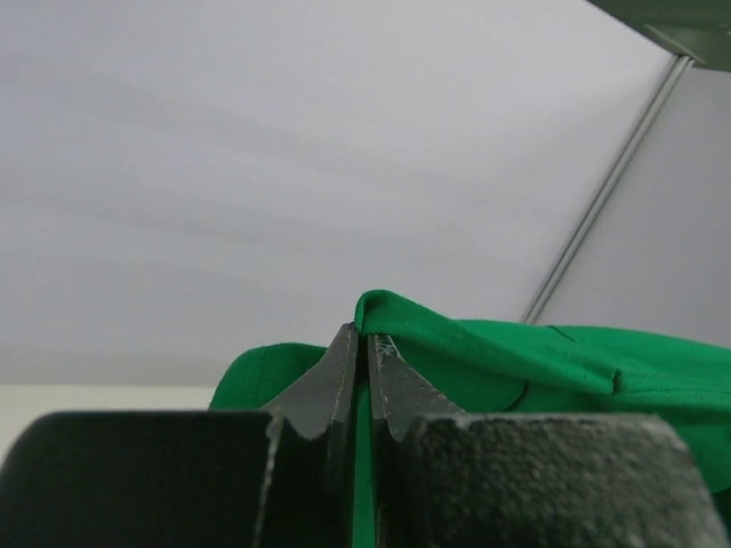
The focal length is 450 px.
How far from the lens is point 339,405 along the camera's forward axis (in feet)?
0.267

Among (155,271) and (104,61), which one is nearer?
(104,61)

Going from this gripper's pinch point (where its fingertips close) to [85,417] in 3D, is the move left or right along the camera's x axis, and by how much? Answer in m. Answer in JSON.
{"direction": "left", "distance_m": 0.020}

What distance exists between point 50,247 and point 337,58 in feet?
1.765

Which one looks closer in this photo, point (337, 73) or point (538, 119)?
point (337, 73)

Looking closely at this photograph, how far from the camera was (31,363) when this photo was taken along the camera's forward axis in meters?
0.791

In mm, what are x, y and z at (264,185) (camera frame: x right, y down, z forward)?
(-175, -161, 753)

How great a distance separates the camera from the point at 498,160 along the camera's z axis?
2.897 ft

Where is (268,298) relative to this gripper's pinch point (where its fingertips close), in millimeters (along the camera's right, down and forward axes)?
(-194, 17, 733)

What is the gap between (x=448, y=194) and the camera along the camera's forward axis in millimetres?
884

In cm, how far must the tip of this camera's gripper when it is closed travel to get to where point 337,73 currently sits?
64.4

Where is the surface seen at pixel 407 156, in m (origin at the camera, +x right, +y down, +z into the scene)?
(0.070, -0.225, 0.811)

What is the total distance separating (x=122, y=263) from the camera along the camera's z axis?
2.460ft

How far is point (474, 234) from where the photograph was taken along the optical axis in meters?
0.962

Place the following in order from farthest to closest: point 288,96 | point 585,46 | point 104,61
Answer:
point 585,46 > point 288,96 > point 104,61

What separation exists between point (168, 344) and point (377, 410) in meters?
0.882

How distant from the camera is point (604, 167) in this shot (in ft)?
3.232

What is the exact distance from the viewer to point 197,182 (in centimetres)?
71.5

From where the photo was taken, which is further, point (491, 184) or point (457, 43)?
point (491, 184)

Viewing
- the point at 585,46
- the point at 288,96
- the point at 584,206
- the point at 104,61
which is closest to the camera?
the point at 104,61

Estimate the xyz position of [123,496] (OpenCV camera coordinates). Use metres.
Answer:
(-0.017, 0.015, 0.030)

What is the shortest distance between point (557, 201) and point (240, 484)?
107.1 centimetres

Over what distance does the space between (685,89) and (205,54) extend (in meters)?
0.936

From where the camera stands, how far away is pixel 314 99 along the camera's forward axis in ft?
2.308

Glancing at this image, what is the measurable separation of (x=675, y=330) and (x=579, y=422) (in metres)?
1.063

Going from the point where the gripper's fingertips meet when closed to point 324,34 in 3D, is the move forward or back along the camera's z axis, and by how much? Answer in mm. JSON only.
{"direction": "forward", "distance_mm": 509}

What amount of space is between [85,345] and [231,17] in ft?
2.010
